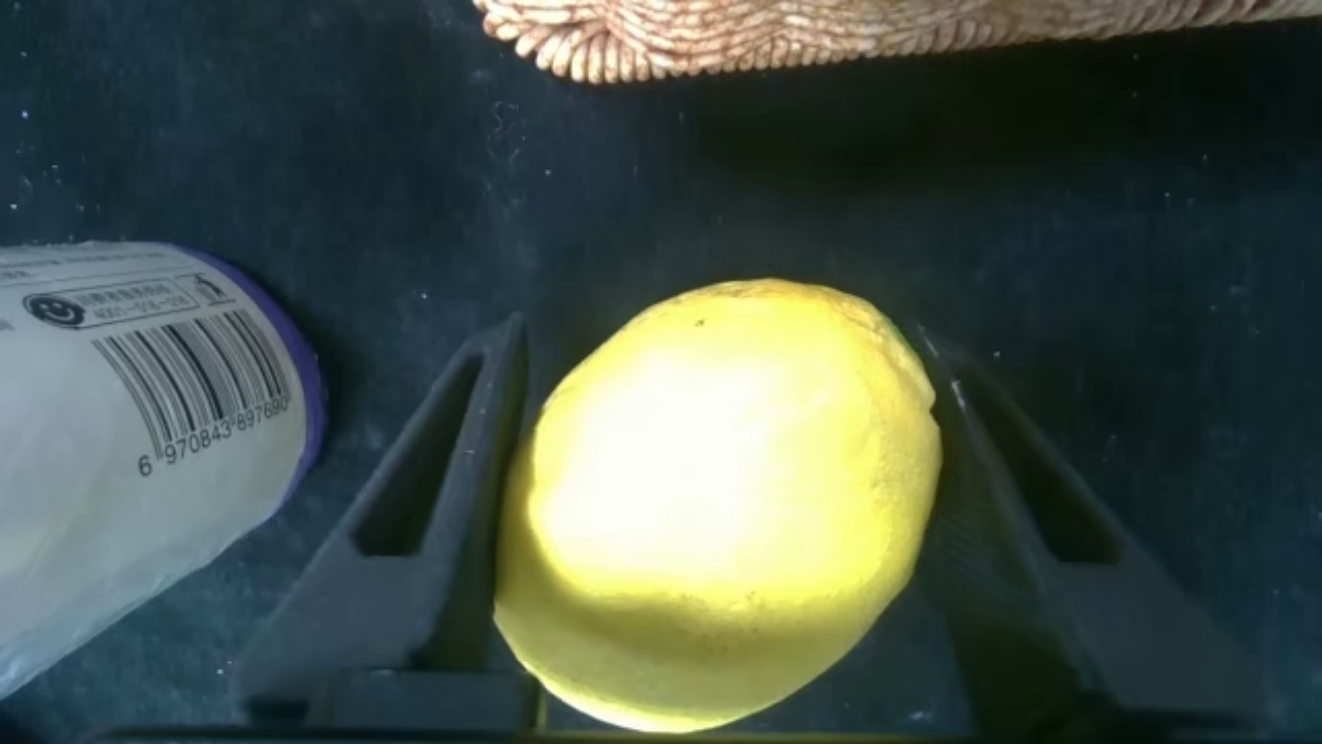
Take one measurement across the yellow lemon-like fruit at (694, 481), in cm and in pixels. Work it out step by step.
True size ≈ 5.4 cm
Endpoints: (578, 365), (854, 641)
Size in the image = √((854 − 578)² + (641 − 365)²) = 390 px
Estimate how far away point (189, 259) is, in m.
0.13
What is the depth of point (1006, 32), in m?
0.11
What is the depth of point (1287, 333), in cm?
12.4
